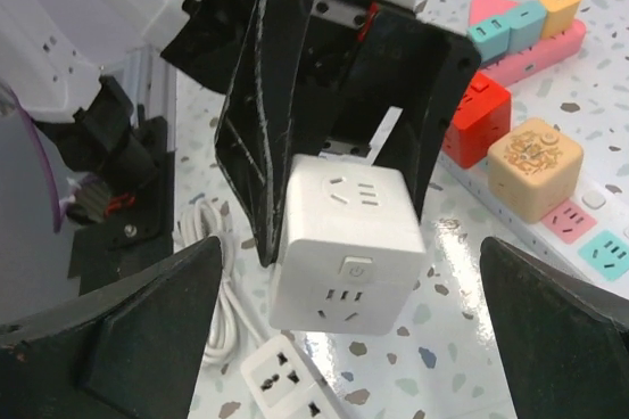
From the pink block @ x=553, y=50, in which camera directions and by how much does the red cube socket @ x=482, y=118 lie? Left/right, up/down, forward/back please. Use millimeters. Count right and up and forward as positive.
-111, -95, -109

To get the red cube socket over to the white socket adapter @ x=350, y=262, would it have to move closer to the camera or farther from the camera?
closer

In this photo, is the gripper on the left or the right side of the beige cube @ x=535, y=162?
left

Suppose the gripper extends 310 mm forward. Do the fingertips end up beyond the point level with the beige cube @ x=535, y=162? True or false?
true

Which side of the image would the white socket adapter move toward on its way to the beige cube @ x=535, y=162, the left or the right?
right

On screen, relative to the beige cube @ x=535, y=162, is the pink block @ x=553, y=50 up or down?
up

